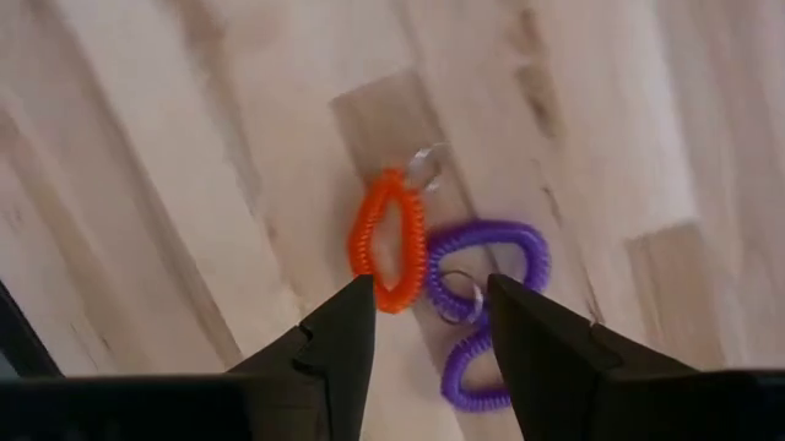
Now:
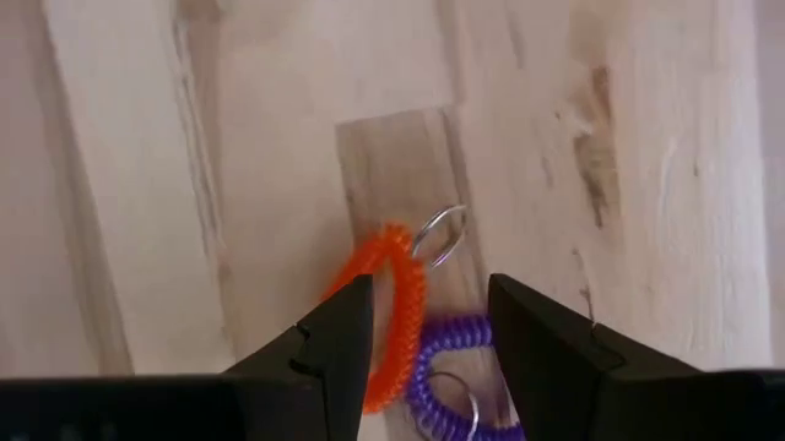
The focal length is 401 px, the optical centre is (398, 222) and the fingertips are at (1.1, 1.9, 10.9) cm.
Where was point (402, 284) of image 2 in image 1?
[405, 211]
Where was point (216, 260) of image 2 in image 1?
[264, 224]
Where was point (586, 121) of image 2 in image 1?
[521, 55]
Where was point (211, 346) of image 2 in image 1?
[274, 289]
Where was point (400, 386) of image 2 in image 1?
[419, 285]
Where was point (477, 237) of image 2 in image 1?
[456, 162]
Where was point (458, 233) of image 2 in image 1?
[441, 163]
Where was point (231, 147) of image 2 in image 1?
[254, 135]
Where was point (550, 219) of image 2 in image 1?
[509, 139]
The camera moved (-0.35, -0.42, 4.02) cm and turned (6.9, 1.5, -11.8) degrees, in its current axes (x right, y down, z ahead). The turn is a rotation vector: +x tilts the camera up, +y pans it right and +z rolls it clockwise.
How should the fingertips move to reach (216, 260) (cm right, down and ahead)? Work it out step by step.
Match in image 1: (264, 224)
Lens distortion: small
With the camera's turn undone = (264, 224) rotated by (-6.9, -1.5, 11.8) degrees = (249, 243)
Shift in x = 249 - 216 = 33 px
Pixels from centre = 249 - 398 = -149 px
Depth = (focal length × move right - pixels from centre × move ahead) / shift = (401 × (-0.35) - (-149) × 4.02) / 33 = (-140.35 - (-598.98)) / 33 = 458.63 / 33 = 13.9 cm
Right of the camera = (x - centre x) × depth / focal length = (216 - 398) × 13.9 / 401 = -6.3 cm
Down from the camera = (y - centre y) × depth / focal length = (260 - 222) × 13.9 / 401 = 1.3 cm
From the fingertips = (right, down, depth) - fingertips = (-6.3, 1.3, 13.9) - (1.1, 1.9, 10.9) = (-7.4, -0.6, 3.0) cm
Between the fingers? no
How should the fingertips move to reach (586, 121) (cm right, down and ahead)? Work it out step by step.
Match in image 1: (521, 55)
Lens distortion: small
With the camera's turn undone = (521, 55) rotated by (-6.9, -1.5, 11.8) degrees = (531, 136)
Shift in x = 531 - 586 = -55 px
Pixels from centre = 531 - 398 = 133 px
Depth = (focal length × move right - pixels from centre × move ahead) / shift = (401 × (-0.35) - 133 × 4.02) / (-55) = (-140.35 - 534.66) / (-55) = -675.01 / (-55) = 12.3 cm
Right of the camera = (x - centre x) × depth / focal length = (586 - 398) × 12.3 / 401 = 5.8 cm
Down from the camera = (y - centre y) × depth / focal length = (121 - 222) × 12.3 / 401 = -3.1 cm
From the fingertips = (right, down, depth) - fingertips = (5.8, -3.1, 12.3) - (1.1, 1.9, 10.9) = (4.7, -5.0, 1.4) cm
Between the fingers? no
